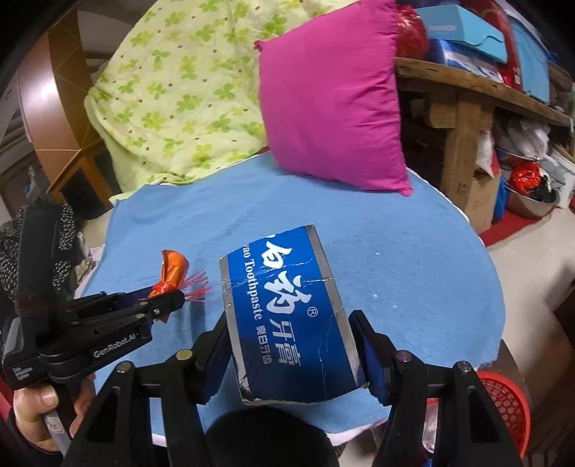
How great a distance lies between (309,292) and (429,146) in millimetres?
773

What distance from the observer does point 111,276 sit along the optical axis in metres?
0.470

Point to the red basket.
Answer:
(510, 399)

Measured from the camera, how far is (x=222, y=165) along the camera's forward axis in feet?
2.727

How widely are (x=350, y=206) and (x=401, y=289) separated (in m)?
0.181

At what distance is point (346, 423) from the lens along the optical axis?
0.597 feet

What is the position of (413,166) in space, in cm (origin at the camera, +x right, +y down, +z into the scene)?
(40.3, -28.6, 61.1)

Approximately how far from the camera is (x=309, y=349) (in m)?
0.087

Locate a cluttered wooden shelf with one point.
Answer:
(467, 100)

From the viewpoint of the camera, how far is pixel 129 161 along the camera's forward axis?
34.46 inches

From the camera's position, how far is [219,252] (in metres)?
0.373

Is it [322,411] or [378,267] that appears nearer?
[322,411]

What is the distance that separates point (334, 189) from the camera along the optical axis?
41.8 cm

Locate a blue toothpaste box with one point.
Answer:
[288,316]

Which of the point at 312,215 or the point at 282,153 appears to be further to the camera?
the point at 282,153

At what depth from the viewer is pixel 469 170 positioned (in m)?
0.414

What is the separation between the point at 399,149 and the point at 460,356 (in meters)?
0.326

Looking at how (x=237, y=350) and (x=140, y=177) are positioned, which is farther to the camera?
(x=140, y=177)

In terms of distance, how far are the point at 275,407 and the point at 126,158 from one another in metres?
1.288

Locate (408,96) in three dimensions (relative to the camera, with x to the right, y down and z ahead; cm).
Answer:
(41.3, -55.0, 54.9)
